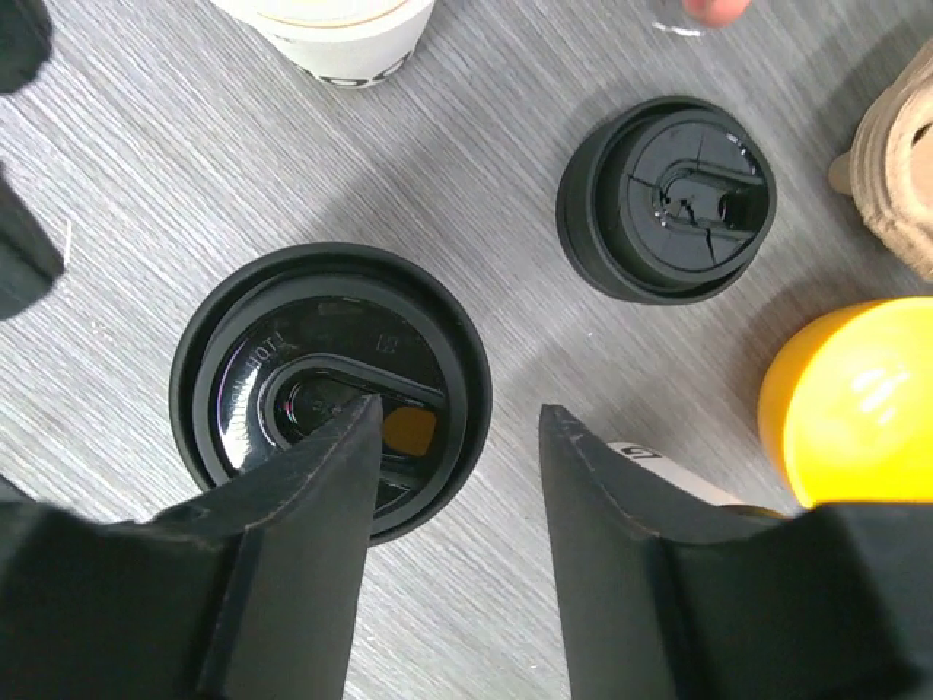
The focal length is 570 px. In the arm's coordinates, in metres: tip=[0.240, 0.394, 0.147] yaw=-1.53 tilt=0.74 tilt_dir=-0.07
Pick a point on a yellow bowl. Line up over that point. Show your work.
Yellow bowl: pixel (847, 393)
Spot straight below the gripper: (457, 415)
Gap right in the image: about 0.204 m
Gap up in the image: about -0.020 m, after correcting for the viewing angle (in raw pixels, the point is above the landing spot)
Image right, in the arm's axes = (cos(yaw), sin(yaw)) = (cos(-1.53), sin(-1.53)) = (0.041, -0.999)
Image up, in the arm's axes = (-sin(yaw), cos(yaw)) = (0.999, 0.041)
Move = gap right * image right + gap up * image up = 0.204 * (0.041, -0.999) + (-0.020) * (0.999, 0.041) = (-0.012, -0.205) m
New position = tip + move = (0.240, 0.394) + (-0.012, -0.205) = (0.228, 0.189) m
Distance to move = sqrt((-0.012)^2 + (-0.205)^2) = 0.205 m
Already lined up (within 0.02 m)? 0.205 >= 0.02, so no
